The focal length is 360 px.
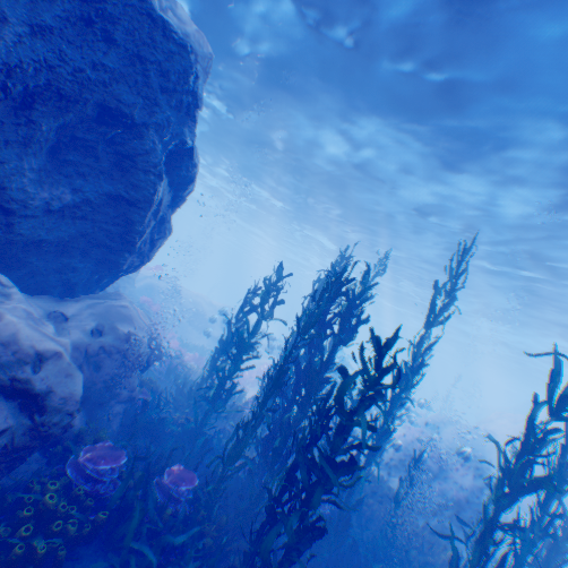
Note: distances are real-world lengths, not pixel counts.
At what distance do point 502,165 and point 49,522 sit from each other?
47.8 ft

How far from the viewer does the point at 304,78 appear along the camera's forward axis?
496 inches

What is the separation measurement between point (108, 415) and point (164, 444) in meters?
1.72

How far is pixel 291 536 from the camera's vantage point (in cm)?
570

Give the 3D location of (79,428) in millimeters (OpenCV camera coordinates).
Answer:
(-4153, 2913, 7514)

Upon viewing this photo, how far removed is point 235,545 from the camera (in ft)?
24.4

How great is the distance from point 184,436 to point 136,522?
12.4ft

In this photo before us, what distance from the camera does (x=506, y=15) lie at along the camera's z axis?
733 centimetres

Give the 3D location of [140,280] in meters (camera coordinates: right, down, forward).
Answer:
(-10.23, -0.35, 25.93)

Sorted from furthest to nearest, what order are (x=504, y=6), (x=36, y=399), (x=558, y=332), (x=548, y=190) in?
(x=558, y=332)
(x=548, y=190)
(x=504, y=6)
(x=36, y=399)

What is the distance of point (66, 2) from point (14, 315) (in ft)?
17.5

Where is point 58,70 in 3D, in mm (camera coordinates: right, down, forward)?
(-3980, -3775, 6243)

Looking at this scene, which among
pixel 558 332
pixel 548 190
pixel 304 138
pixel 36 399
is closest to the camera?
pixel 36 399

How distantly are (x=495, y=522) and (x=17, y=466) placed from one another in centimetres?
813

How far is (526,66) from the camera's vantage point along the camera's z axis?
8.17 metres

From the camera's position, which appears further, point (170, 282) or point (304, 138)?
point (170, 282)

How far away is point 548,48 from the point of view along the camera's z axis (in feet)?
24.8

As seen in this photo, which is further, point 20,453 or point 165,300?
point 165,300

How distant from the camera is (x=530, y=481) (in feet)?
20.2

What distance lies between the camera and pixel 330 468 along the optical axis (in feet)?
18.7

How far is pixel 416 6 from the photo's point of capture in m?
8.09

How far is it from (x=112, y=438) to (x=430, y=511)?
19.2 meters

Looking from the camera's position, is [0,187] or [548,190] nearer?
[0,187]
